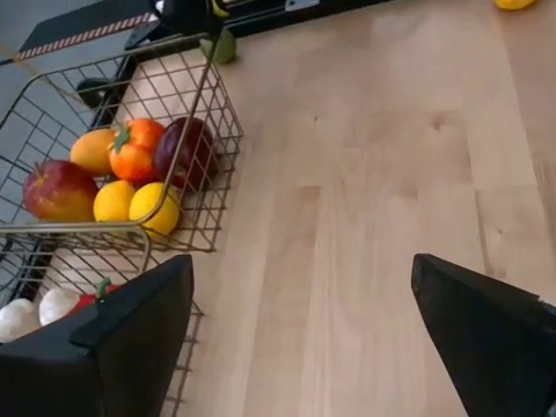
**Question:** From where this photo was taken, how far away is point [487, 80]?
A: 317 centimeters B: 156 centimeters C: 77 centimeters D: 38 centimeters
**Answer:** D

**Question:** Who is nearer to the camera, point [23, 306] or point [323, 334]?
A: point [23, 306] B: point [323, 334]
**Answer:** B

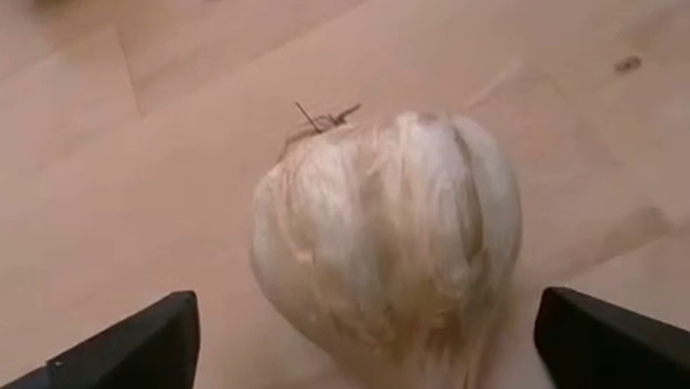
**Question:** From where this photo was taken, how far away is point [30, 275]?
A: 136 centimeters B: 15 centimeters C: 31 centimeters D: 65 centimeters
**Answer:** B

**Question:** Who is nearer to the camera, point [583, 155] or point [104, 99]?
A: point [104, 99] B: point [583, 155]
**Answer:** B

